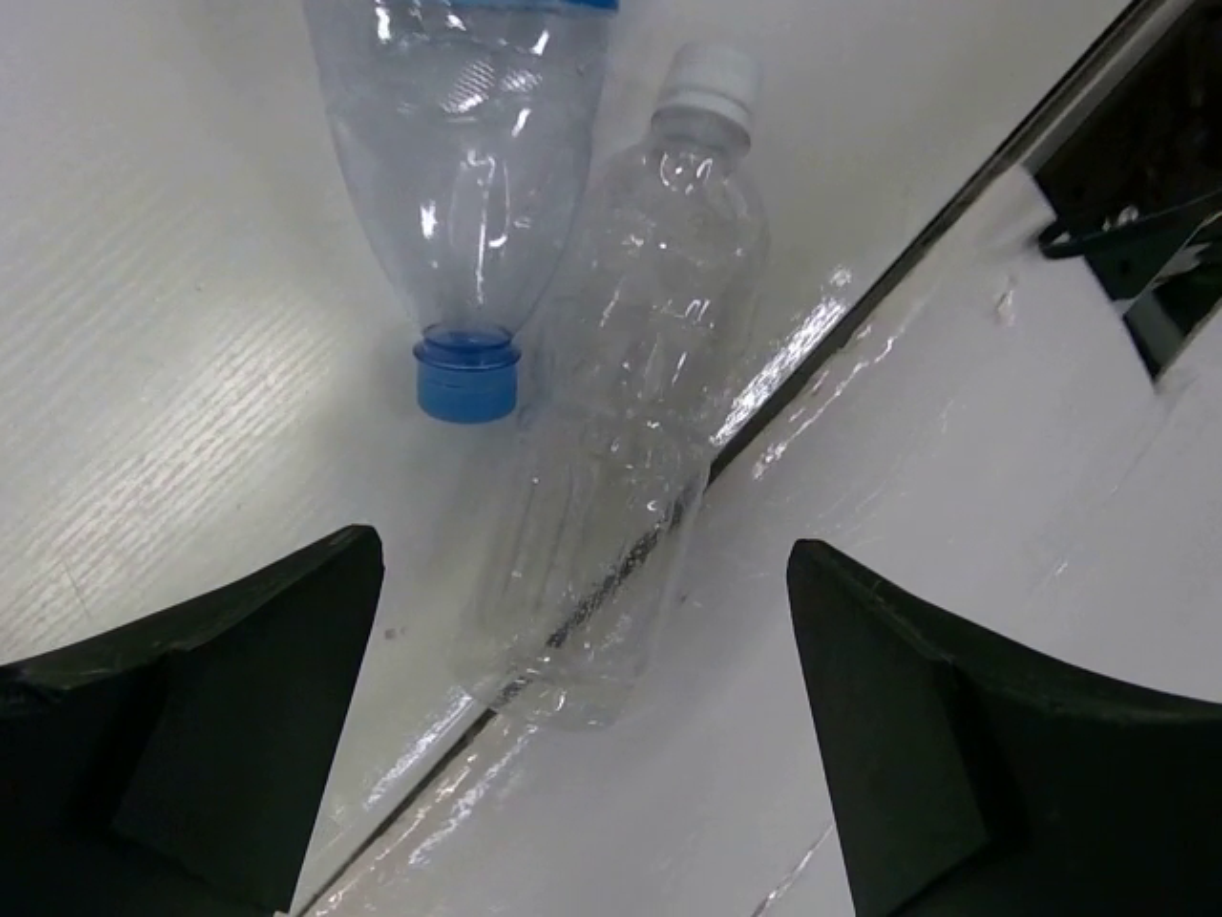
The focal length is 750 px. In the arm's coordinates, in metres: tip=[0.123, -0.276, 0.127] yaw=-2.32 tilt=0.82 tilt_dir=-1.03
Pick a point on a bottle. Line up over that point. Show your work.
Bottle: at (646, 314)
Where the gripper would land: (501, 481)
Error right in the image ≈ 0.052 m
Error up in the image ≈ 0.059 m
Image right, in the arm's axes = (cos(yaw), sin(yaw)) = (cos(-2.32), sin(-2.32)) = (-0.681, -0.732)
Image up, in the arm's axes = (-sin(yaw), cos(yaw)) = (0.732, -0.681)
Move = error right × image right + error up × image up = 0.052 × (-0.681, -0.732) + 0.059 × (0.732, -0.681) = (0.008, -0.078) m
New position = tip + move = (0.123, -0.276) + (0.008, -0.078) = (0.131, -0.354) m
Length of the move = √(0.008² + (-0.078)²) = 0.078 m
Lined up already (within 0.02 m)? 0.078 ≥ 0.02, so no
